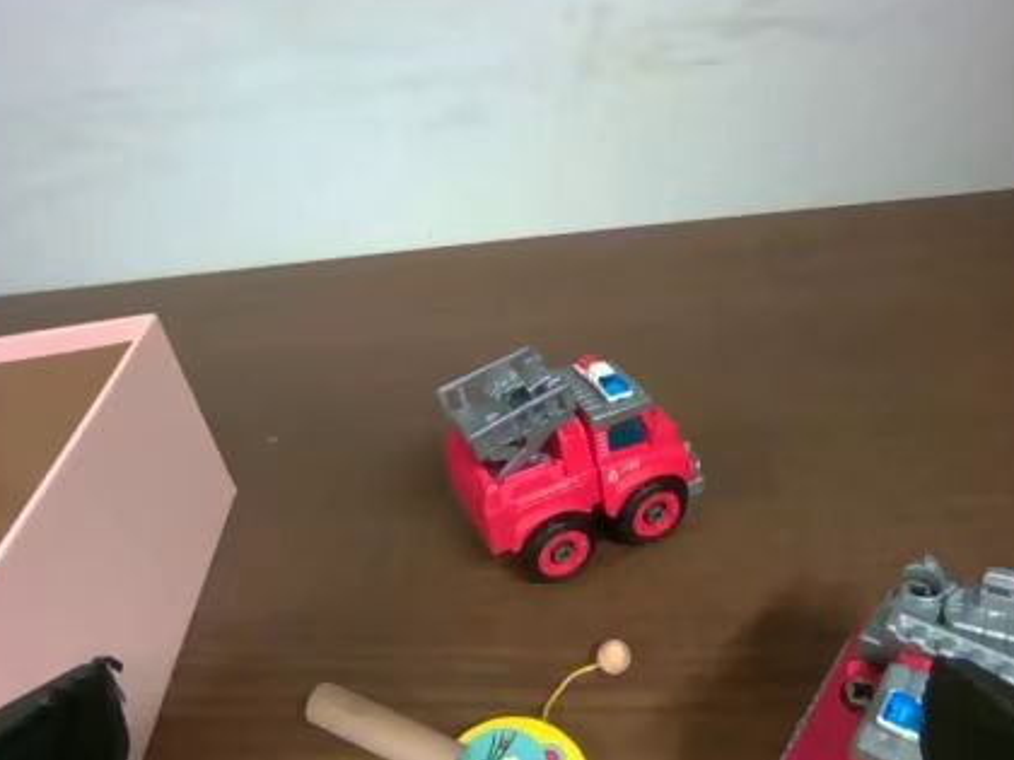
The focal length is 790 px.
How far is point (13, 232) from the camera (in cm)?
64.3
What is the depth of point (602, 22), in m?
0.53
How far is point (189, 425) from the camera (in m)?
0.35
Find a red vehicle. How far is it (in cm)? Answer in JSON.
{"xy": [570, 459], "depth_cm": 30.1}
